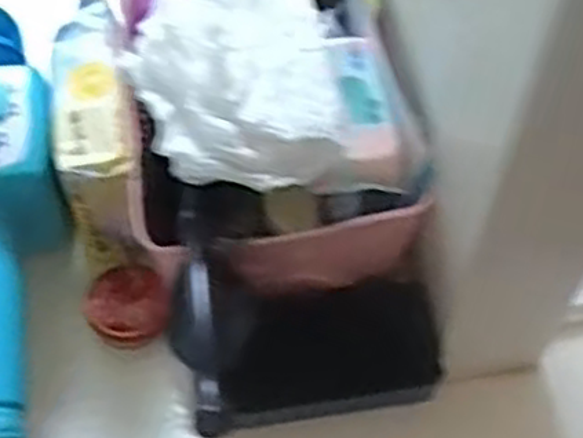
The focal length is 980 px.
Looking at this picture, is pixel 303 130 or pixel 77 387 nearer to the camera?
pixel 303 130

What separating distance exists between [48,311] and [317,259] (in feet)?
0.517

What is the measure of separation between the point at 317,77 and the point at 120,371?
0.180 m

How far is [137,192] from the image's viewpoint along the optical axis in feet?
1.356

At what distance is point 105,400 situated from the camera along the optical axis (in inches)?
18.70

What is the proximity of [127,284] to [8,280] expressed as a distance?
0.202 feet

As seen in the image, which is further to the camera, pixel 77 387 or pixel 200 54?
pixel 77 387

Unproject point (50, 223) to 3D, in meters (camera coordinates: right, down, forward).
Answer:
(-0.118, 0.002, 0.477)

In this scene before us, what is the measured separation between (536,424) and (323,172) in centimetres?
16.8

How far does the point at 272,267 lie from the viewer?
438 mm

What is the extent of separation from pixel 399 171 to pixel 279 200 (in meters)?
0.054

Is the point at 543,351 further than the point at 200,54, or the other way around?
the point at 543,351

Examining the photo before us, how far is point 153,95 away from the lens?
39.1 centimetres

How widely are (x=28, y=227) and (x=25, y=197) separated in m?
0.016

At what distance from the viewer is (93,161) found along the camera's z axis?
450 millimetres

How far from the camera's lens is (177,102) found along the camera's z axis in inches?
15.17

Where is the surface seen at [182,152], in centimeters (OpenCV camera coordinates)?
(-4.3, -2.6, 38.2)

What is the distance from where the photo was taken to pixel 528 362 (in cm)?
47.8

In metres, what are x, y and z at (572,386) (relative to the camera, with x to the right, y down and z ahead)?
(0.133, 0.079, 0.474)

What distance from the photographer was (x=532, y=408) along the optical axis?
18.58 inches

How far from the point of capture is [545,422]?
46.9cm
